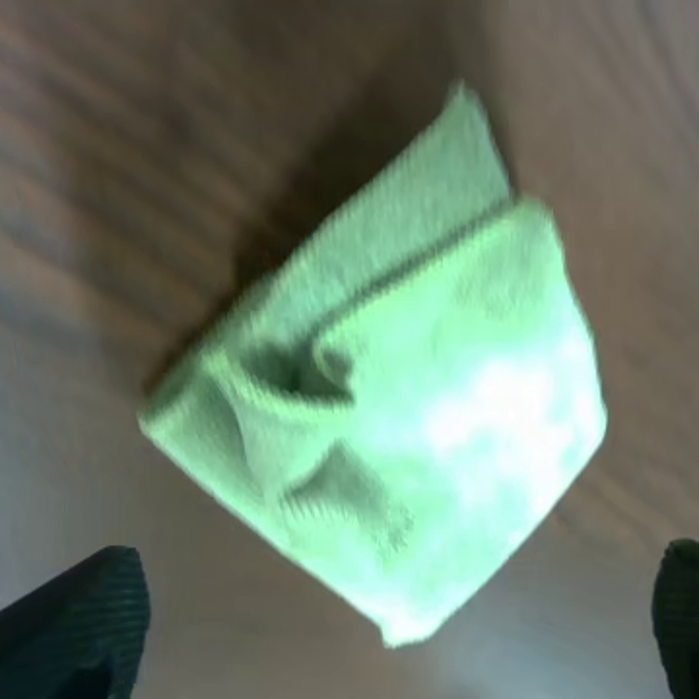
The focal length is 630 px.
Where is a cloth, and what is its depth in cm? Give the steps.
Location: (377, 410)
Edges: (265, 536), (559, 243)
Size in pixels = √((559 - 265)² + (536 - 243)²) = 415 px
Real size ≈ 12.8 cm
Distance = focal length · real size / size in pixels = 630 · 12.8 / 415 = 19.4 cm
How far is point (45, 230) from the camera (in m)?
0.17
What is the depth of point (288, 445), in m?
0.17
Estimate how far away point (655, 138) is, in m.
0.30
